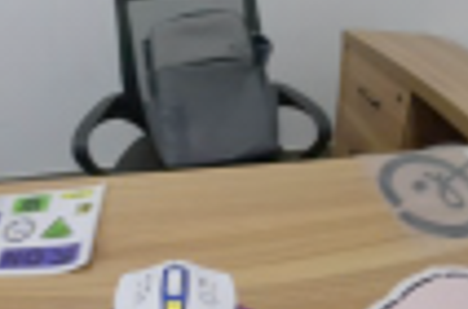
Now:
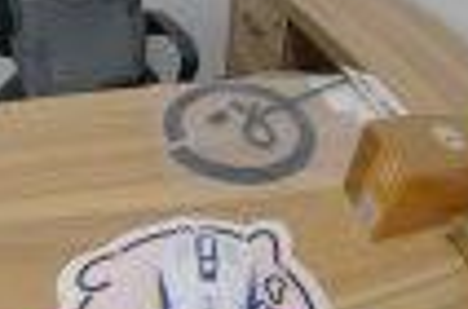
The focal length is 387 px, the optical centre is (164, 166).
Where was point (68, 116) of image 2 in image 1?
[295, 184]
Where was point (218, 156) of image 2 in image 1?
[434, 217]
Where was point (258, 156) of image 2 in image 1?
[457, 215]
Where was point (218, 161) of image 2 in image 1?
[435, 221]
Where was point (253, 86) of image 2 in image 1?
[431, 157]
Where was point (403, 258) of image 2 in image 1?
out of view
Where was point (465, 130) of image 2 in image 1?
out of view
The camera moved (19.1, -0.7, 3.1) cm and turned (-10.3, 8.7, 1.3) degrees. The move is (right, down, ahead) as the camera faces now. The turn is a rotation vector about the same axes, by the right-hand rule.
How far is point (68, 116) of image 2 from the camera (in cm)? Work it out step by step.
In image 1: (295, 184)
Lens distortion: too large to triangulate
Depth: about 41.7 cm
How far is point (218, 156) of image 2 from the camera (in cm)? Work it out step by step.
In image 1: (434, 217)
Lens distortion: too large to triangulate
Depth: about 36.1 cm
